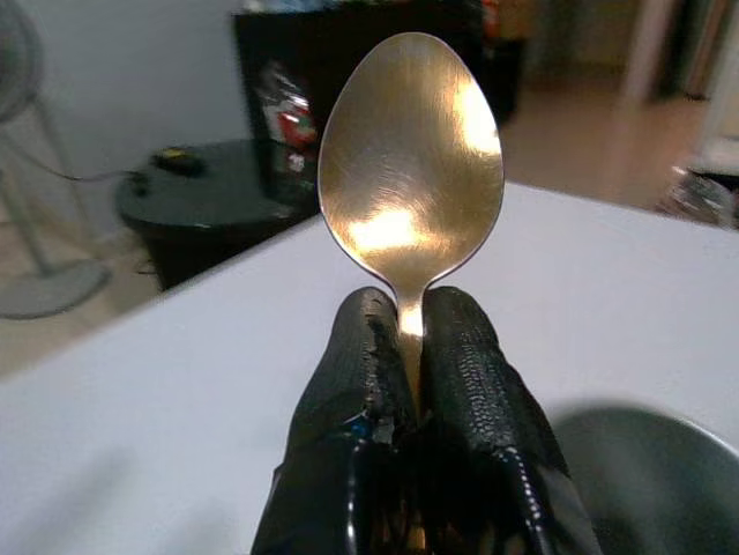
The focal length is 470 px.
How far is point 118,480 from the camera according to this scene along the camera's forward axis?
0.259 metres

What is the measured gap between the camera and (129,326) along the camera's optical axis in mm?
372

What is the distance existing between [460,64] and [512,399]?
87mm

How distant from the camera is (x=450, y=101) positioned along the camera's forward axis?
4.45 inches

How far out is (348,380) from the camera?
0.212 ft

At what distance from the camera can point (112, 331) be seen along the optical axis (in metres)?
0.369

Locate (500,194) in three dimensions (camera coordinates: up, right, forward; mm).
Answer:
(18, 30, 109)

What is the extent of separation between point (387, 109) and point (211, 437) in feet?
0.774

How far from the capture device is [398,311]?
104 mm

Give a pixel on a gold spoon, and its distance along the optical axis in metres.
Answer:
(410, 162), 0.112 metres

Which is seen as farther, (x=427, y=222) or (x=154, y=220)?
(x=154, y=220)

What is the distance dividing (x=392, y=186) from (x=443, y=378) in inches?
2.22

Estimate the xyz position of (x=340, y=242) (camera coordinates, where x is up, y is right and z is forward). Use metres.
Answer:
(0.007, -0.008, 0.112)

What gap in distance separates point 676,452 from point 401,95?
176 mm

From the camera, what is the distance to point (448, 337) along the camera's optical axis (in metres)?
0.077

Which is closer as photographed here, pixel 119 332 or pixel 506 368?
pixel 506 368

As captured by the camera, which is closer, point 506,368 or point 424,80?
point 506,368

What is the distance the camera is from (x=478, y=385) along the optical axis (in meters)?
0.064
